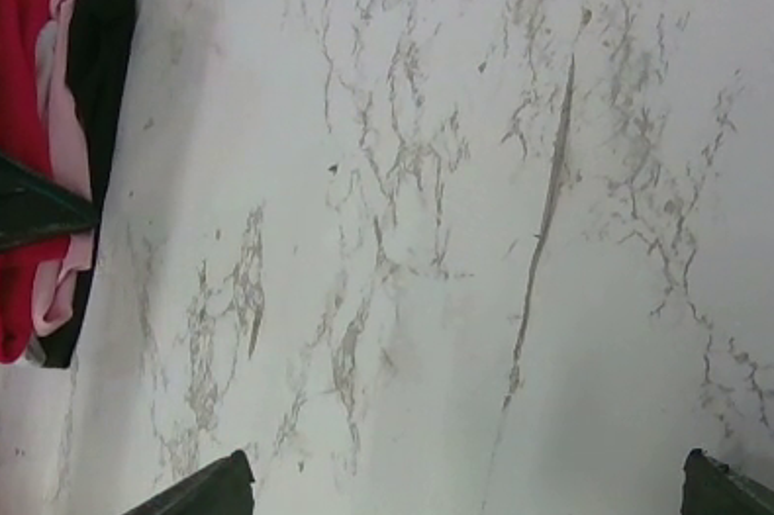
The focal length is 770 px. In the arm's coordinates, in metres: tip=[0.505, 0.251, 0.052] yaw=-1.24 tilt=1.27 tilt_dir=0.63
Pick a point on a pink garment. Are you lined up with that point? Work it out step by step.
Pink garment: pixel (69, 143)
Spot straight below the gripper: (576, 492)
Offset right in the picture ≈ -0.317 m
Offset up in the picture ≈ 0.221 m
Picture right, in the arm's axes = (cos(yaw), sin(yaw)) = (cos(-1.24), sin(-1.24)) = (0.325, -0.946)
Picture up, in the arm's axes = (-sin(yaw), cos(yaw)) = (0.946, 0.325)
Move = offset right × picture right + offset up × picture up = -0.317 × (0.325, -0.946) + 0.221 × (0.946, 0.325) = (0.106, 0.372) m
Target = tip + move = (0.505, 0.251) + (0.106, 0.372) = (0.611, 0.623) m
Distance to move = √(0.106² + 0.372²) = 0.387 m
Lined up (within 0.02 m)? 0.387 ≥ 0.02, so no
